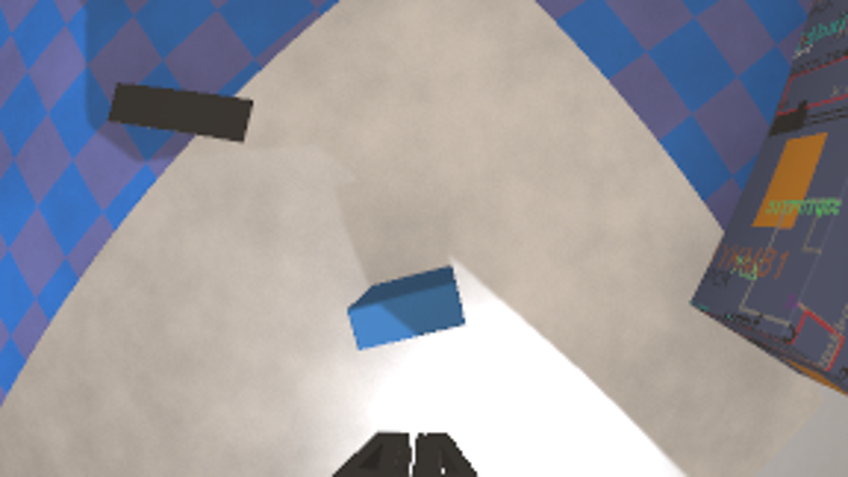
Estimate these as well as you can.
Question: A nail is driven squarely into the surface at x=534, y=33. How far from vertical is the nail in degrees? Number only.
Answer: 0

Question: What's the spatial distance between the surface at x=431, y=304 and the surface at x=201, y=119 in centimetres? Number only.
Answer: 13.6

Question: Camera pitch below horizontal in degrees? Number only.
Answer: 87

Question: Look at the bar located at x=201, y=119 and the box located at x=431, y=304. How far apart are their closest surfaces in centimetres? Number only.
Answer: 8.3

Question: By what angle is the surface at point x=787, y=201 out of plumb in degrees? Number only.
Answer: 0

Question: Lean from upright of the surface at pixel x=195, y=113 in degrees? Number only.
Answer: 90

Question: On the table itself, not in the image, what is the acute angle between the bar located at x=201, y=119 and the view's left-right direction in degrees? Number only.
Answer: 13

